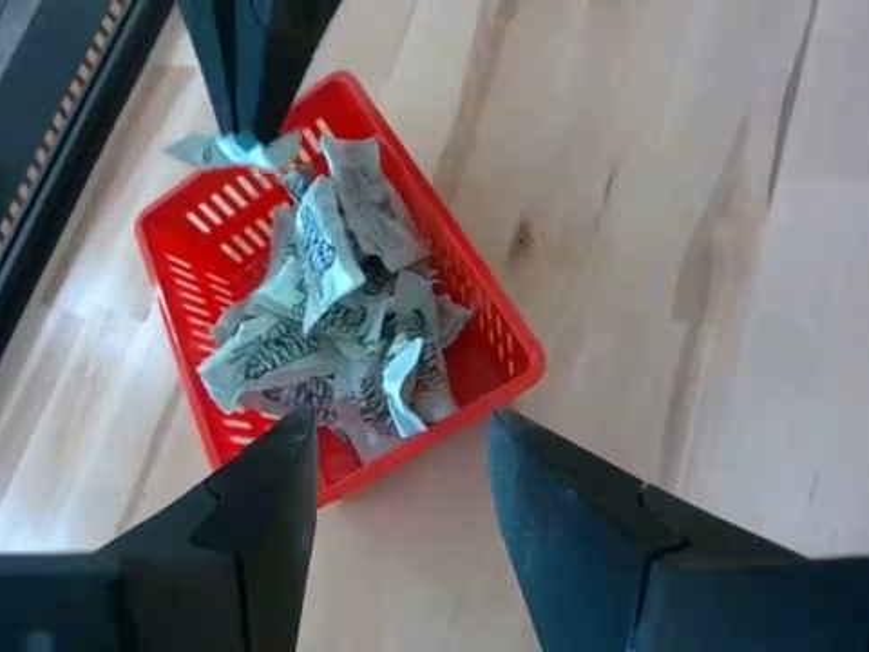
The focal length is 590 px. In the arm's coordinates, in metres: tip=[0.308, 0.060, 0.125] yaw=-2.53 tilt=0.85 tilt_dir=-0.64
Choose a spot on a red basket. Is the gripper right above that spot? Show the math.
Red basket: at (203, 227)
Where the gripper would land: (495, 518)
Offset right in the picture ≈ -0.112 m
Offset up in the picture ≈ 0.127 m
Picture right, in the arm's axes = (cos(yaw), sin(yaw)) = (cos(-2.53), sin(-2.53)) = (-0.819, -0.574)
Picture up, in the arm's axes = (-sin(yaw), cos(yaw)) = (0.574, -0.819)
Move = offset right × picture right + offset up × picture up = -0.112 × (-0.819, -0.574) + 0.127 × (0.574, -0.819) = (0.165, -0.040) m
Target = tip + move = (0.308, 0.060) + (0.165, -0.040) = (0.473, 0.020) m
Length of the move = √(0.165² + (-0.040)²) = 0.170 m
Lined up (within 0.02 m)? 0.170 ≥ 0.02, so no
